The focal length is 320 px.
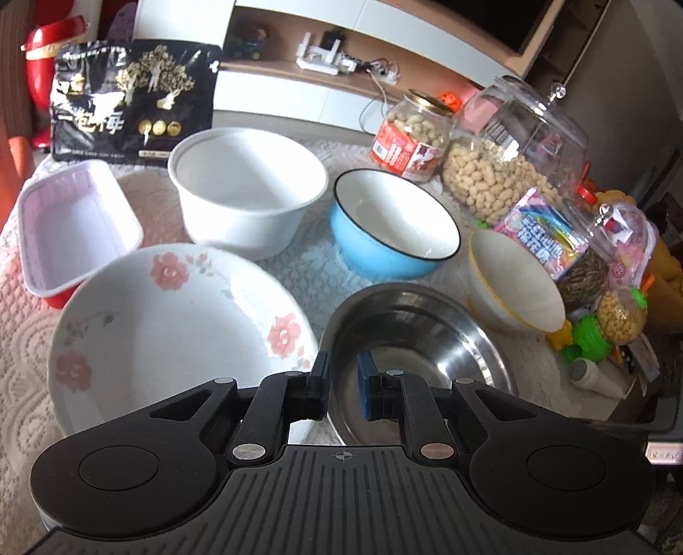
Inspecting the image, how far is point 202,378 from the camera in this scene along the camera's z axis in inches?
8.15

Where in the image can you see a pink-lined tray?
(72, 226)

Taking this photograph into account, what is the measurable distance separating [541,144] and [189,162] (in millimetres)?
526

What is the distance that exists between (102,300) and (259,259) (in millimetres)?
150

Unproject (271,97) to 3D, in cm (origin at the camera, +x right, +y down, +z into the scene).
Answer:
(-35.8, -93.2, 140.1)

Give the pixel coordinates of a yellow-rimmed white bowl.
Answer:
[516, 284]

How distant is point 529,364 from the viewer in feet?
1.107

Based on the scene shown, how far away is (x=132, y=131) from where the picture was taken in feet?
0.957

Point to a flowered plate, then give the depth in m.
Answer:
(171,329), 0.218 m

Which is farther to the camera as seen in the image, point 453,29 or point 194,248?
point 453,29

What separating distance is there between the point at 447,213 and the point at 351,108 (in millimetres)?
1498

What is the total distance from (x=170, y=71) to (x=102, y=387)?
0.331 m

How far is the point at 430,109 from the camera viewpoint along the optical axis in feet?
1.470

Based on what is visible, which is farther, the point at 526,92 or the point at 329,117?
the point at 329,117

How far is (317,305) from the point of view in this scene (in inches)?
11.55

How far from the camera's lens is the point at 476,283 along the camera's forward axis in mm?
311

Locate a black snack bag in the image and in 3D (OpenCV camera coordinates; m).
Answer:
[132,98], at (-0.243, -0.213, 0.266)

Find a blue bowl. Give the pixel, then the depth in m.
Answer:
[392,222], 0.373 m

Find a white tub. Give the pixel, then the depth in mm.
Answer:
(248, 188), 344 mm

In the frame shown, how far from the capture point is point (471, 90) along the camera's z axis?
1.767 metres

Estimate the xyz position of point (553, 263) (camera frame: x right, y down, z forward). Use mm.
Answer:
(294, -25, 375)

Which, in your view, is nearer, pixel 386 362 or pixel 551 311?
pixel 386 362

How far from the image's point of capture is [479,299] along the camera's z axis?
0.319 meters
